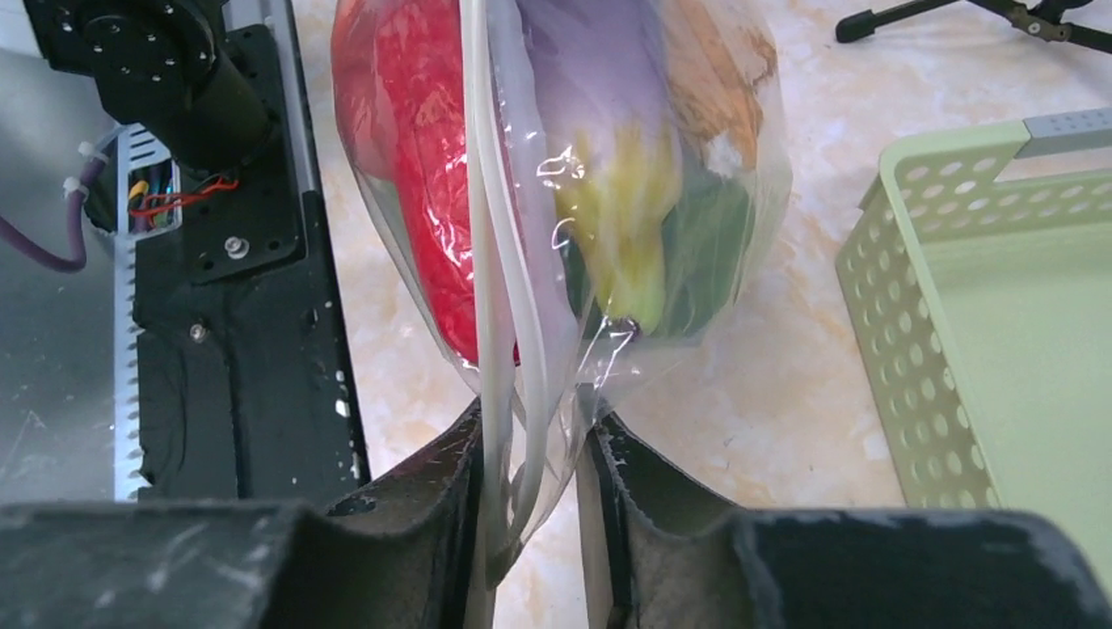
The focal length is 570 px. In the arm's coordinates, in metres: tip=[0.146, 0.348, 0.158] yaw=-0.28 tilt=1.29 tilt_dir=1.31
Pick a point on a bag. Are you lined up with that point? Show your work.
Bag: at (561, 125)
Where the gripper would land if it went straight down: (541, 396)
Gap right in the image ≈ 0.009 m
Gap up in the image ≈ 0.030 m
Image right, in the arm's axes = (cos(yaw), sin(yaw)) = (cos(-0.28), sin(-0.28)) = (0.961, -0.276)
Image up, in the arm's axes = (-sin(yaw), cos(yaw)) = (0.276, 0.961)
Move = gap right × image right + gap up × image up = 0.009 × (0.961, -0.276) + 0.030 × (0.276, 0.961) = (0.017, 0.026) m
Goal = tip + move = (0.146, 0.348) + (0.017, 0.026) = (0.163, 0.374) m
Distance to move = √(0.017² + 0.026²) = 0.031 m
Lined up (within 0.02 m)? 0.031 ≥ 0.02, so no
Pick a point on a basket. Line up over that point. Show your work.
Basket: at (974, 256)
Where the gripper would land if it went straight down: (541, 396)
Gap right in the image ≈ 0.223 m
Gap up in the image ≈ 0.112 m
Image right, in the arm's axes = (cos(yaw), sin(yaw)) = (cos(-0.28), sin(-0.28)) = (0.961, -0.276)
Image up, in the arm's axes = (-sin(yaw), cos(yaw)) = (0.276, 0.961)
Move = gap right × image right + gap up × image up = 0.223 × (0.961, -0.276) + 0.112 × (0.276, 0.961) = (0.245, 0.046) m
Goal = tip + move = (0.146, 0.348) + (0.245, 0.046) = (0.391, 0.394) m
Distance to move = √(0.245² + 0.046²) = 0.249 m
Already lined up (within 0.02 m)? 0.249 ≥ 0.02, so no
